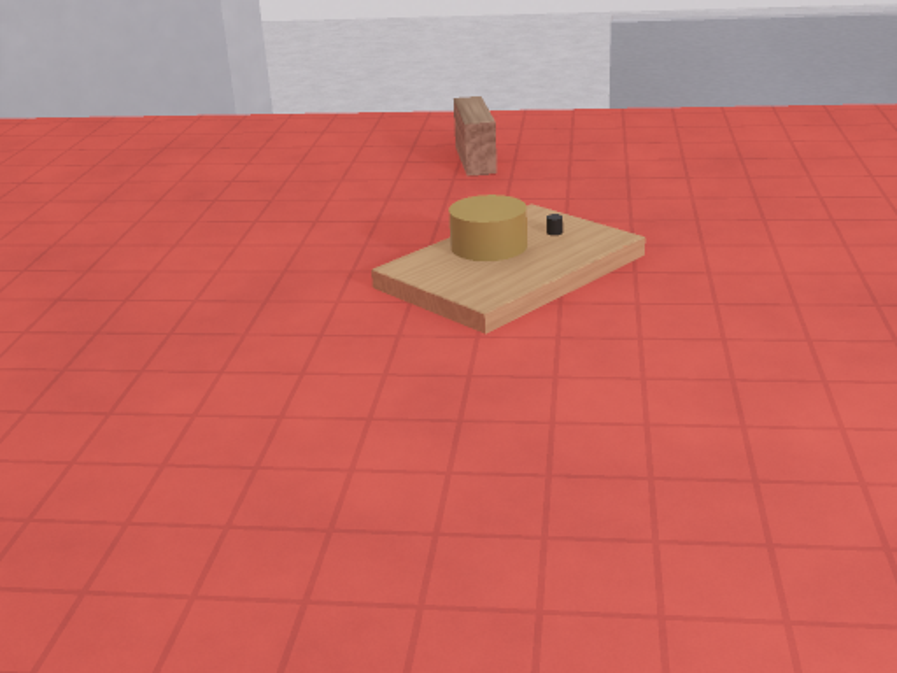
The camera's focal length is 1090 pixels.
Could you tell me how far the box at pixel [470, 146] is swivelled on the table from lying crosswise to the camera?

84°

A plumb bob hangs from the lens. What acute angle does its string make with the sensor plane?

27°

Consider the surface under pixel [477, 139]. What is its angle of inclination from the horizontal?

90°

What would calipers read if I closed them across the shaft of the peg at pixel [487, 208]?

4cm

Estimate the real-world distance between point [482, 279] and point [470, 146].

18cm

